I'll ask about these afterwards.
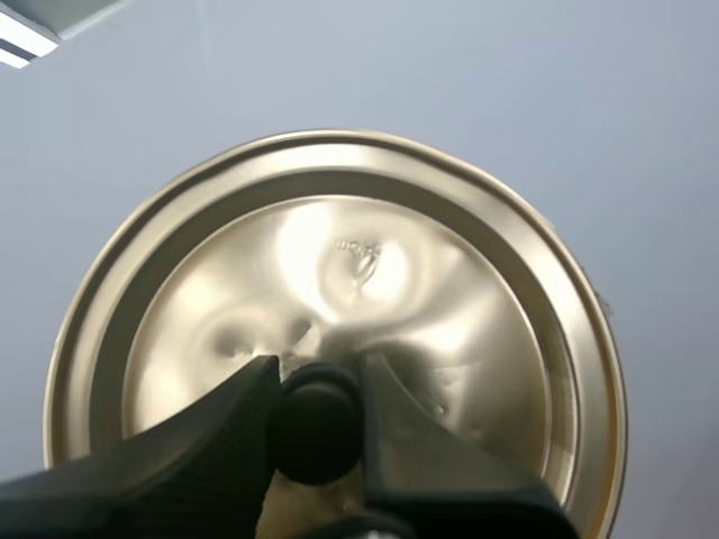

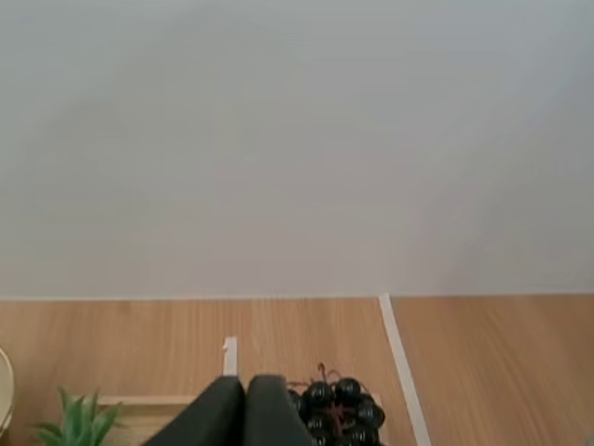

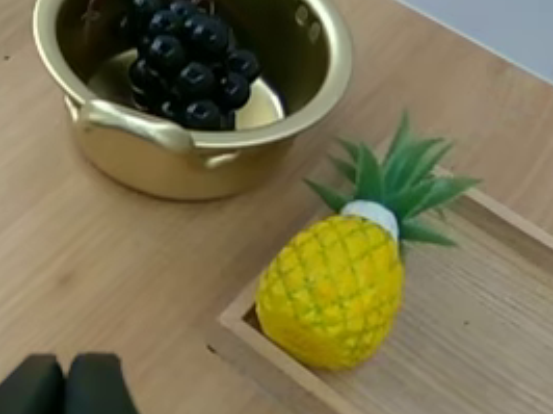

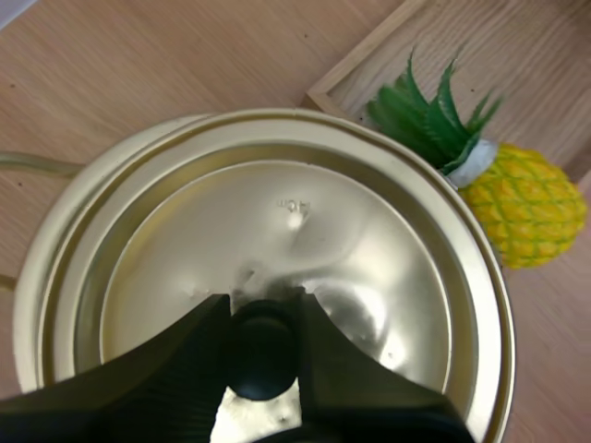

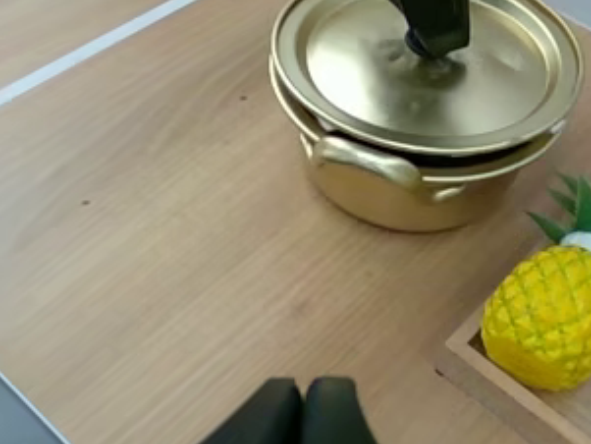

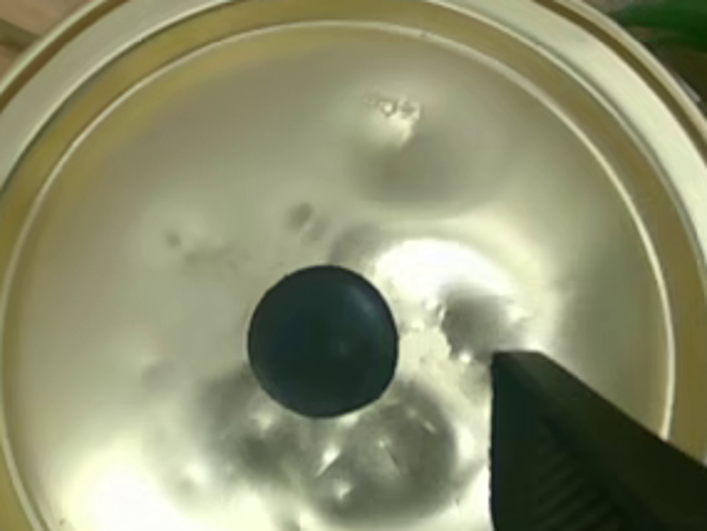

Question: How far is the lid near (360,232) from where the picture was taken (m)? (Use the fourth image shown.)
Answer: about 0.141 m

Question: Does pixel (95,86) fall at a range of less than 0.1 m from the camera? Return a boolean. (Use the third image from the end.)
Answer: false

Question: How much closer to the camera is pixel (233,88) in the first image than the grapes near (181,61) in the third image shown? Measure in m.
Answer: 0.121 m

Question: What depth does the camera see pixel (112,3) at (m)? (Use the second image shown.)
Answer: about 0.449 m

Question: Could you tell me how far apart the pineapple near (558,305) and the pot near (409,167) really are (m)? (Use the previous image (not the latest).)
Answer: about 0.090 m

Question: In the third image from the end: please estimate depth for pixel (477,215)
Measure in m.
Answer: about 0.179 m

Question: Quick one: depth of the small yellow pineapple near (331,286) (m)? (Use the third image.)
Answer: about 0.338 m

